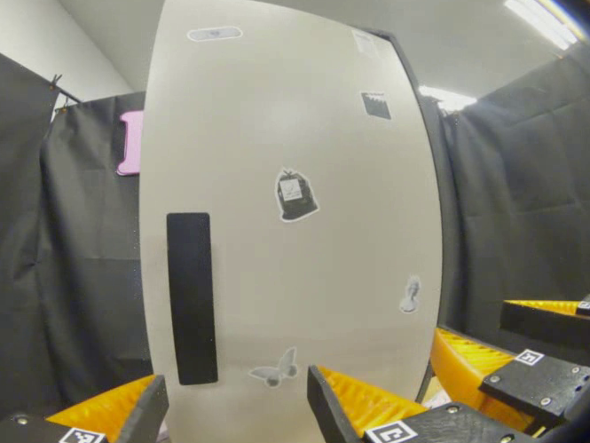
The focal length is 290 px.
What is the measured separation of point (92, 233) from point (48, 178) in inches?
13.39

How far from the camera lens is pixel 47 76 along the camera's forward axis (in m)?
0.79

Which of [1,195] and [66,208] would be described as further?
[66,208]

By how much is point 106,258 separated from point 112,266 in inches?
1.53

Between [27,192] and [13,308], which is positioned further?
[27,192]

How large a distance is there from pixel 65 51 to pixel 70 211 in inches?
60.87

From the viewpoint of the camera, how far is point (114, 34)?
4.875 ft

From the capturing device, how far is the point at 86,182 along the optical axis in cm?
85.7

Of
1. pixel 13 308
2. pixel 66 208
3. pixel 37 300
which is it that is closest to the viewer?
pixel 13 308

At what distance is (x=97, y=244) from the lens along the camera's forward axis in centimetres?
81.5

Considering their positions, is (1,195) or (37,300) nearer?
(1,195)

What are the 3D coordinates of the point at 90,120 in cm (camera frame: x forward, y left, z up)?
(92.6, 85.5, 52.3)

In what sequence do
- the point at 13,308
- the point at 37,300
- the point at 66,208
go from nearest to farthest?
the point at 13,308, the point at 37,300, the point at 66,208

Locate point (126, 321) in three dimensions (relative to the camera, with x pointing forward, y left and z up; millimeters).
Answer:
(783, 554, -397)

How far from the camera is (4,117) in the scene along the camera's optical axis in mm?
552

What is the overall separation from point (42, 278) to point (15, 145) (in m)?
0.60

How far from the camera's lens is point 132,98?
98.5cm

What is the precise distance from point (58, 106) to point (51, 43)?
2.706ft

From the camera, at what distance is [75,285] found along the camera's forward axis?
2.449 feet

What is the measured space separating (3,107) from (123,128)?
549 mm

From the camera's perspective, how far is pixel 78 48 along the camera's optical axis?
1.27m

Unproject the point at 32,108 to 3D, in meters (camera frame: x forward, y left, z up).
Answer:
(0.705, 1.044, 0.567)

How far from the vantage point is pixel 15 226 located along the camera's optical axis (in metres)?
0.62
